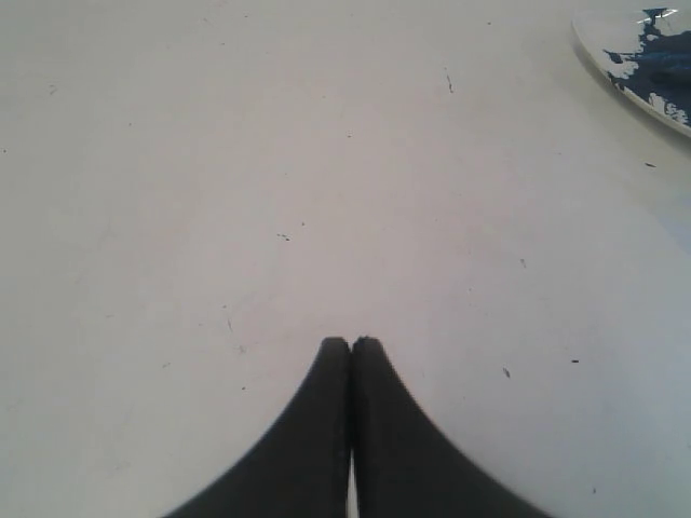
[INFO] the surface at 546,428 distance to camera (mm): 228
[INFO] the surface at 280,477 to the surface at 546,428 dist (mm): 194
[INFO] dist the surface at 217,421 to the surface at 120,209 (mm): 158
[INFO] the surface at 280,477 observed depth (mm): 67
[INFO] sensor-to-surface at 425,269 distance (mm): 295
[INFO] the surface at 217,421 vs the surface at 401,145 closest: surface at 217,421
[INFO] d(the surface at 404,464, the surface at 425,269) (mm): 228
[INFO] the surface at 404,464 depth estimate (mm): 70
